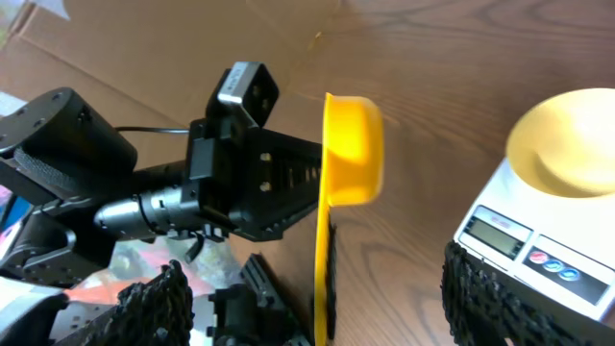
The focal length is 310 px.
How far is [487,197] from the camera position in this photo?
0.39 meters

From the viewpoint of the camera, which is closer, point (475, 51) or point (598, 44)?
point (598, 44)

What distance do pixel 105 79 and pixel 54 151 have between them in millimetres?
702

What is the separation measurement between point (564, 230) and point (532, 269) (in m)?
0.05

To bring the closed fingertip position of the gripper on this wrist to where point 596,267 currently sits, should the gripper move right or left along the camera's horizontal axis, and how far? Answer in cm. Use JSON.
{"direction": "right", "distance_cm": 28.0}

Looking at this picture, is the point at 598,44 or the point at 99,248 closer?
the point at 99,248

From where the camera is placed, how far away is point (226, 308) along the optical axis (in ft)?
1.49

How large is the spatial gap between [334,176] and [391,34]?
0.66 meters

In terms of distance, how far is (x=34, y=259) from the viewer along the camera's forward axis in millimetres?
219

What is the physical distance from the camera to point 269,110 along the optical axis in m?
0.26

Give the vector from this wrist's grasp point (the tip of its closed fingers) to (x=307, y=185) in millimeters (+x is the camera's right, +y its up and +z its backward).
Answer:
(2, 26, -108)

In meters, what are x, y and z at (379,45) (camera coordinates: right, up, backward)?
(0.174, 0.294, -0.727)

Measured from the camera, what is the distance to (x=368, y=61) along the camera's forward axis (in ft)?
2.39

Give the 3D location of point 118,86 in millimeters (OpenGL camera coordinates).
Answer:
(-463, 210, -770)

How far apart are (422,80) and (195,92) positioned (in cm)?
59.3

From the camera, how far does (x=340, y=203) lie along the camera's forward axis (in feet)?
0.56

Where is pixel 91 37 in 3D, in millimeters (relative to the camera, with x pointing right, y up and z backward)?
(-491, 310, -712)

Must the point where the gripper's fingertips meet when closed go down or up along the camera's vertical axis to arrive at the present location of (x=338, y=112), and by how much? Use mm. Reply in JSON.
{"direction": "up", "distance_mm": 66}

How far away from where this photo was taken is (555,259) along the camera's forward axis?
1.054 ft

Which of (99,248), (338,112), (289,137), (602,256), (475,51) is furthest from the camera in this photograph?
(475,51)

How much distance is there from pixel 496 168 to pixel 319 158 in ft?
1.07

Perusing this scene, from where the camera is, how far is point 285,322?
1.729 feet

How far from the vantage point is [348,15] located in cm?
88.9

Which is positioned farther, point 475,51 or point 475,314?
point 475,51

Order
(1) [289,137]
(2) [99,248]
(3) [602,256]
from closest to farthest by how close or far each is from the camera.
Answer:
(1) [289,137] → (2) [99,248] → (3) [602,256]

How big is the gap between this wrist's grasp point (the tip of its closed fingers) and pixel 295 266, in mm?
544

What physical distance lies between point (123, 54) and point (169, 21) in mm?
138
